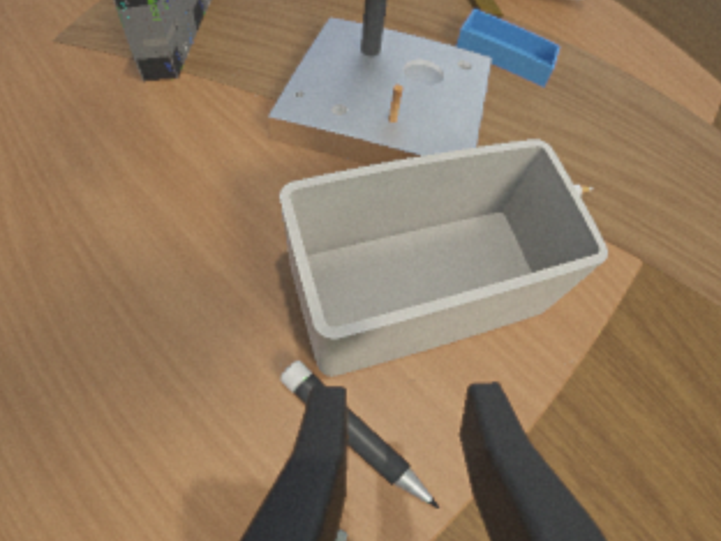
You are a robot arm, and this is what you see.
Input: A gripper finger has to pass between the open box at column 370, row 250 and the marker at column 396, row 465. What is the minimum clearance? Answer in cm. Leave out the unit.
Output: 0.4
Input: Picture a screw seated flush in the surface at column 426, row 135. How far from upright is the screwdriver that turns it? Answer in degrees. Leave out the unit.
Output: 0
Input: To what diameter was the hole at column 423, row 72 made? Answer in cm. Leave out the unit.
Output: 2.7
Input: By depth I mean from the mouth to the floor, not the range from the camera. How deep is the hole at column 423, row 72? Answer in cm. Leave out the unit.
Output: 0.5
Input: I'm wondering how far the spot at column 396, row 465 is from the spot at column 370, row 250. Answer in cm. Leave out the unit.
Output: 10.8
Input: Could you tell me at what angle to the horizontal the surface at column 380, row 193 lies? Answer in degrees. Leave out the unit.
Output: 90
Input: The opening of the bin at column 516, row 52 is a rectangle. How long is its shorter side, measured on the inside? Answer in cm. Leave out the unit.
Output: 3.4
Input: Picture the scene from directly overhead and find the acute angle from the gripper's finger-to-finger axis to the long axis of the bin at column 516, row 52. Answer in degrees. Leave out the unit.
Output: 26
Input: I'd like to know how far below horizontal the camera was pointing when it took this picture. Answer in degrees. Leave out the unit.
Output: 65
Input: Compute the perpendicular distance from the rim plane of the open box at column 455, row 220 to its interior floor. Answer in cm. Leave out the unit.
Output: 6.0
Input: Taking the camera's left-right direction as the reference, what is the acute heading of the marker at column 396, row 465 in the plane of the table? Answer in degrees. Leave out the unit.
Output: 43
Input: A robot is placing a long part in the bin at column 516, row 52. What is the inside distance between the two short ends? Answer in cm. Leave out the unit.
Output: 7.1
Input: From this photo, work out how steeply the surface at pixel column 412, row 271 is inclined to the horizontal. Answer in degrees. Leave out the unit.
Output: 0
